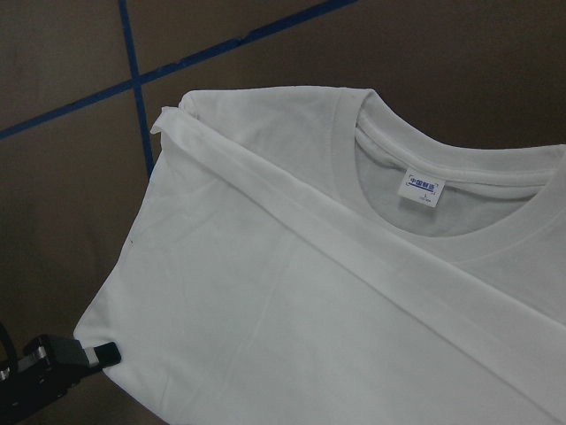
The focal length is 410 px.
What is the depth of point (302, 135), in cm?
34.1
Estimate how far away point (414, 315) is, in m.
0.305
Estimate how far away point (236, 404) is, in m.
0.356
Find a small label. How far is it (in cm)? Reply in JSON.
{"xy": [421, 188], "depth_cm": 30.7}
